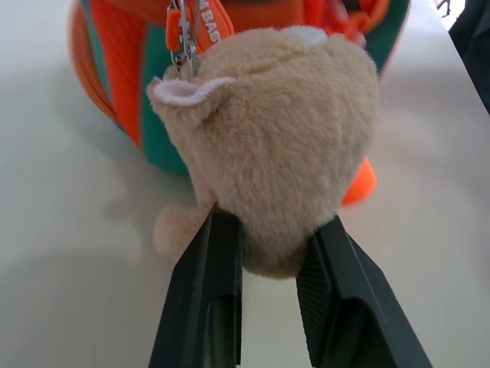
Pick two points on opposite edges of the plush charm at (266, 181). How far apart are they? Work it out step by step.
Actual span ≈ 6.6 cm
Endpoints: (260, 28), (270, 277)
Apparent span = sqrt((270 - 260)^2 + (277 - 28)^2) = 249 px
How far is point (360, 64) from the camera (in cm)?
7.7
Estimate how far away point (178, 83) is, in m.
0.08
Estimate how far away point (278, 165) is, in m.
0.07
